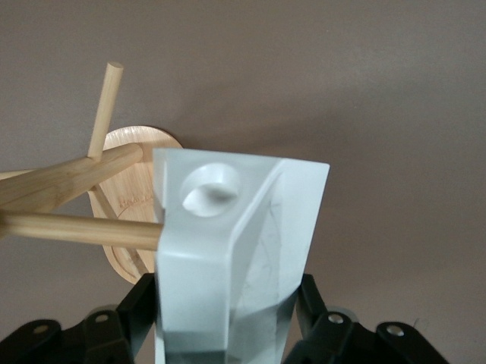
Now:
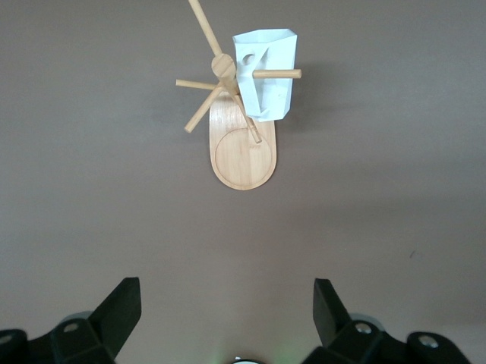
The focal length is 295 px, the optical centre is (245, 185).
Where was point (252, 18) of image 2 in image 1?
[127, 13]
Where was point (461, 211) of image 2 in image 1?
[473, 259]
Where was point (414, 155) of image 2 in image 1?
[407, 196]
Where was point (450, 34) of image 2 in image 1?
[445, 13]
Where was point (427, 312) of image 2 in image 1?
out of view
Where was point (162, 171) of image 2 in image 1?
[31, 280]
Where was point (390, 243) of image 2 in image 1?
[386, 315]
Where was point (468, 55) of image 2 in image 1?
[471, 43]
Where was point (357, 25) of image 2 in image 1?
[304, 10]
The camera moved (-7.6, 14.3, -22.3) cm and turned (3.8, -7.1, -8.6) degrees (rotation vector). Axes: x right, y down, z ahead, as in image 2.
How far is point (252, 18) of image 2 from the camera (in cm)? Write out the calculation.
In image 1: (127, 13)
Lens distortion: small
Without the rotation = (127, 13) rotated by (-3.8, 7.1, 8.6) degrees = (194, 32)
Shift in x = 194 - 252 = -58 px
Pixels from centre = 194 - 245 = -51 px
Depth = (focal length * move right - pixels from centre * move ahead) / shift = (295 * (-7.6) - (-51) * (-22.3)) / (-58) = (-2242 - 1137.3) / (-58) = -3379.3 / (-58) = 58.3 cm
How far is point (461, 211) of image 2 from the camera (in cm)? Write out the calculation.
In image 1: (473, 259)
Lens distortion: small
Without the rotation = (473, 259) rotated by (-3.8, 7.1, 8.6) degrees = (527, 331)
Shift in y = 331 - 211 = 120 px
Pixels from centre = 331 - 185 = 146 px
Depth = (focal length * move down - pixels from centre * move ahead) / shift = (295 * 14.3 - 146 * (-22.3)) / 120 = (4218.5 - (-3255.8)) / 120 = 7474.3 / 120 = 62.3 cm
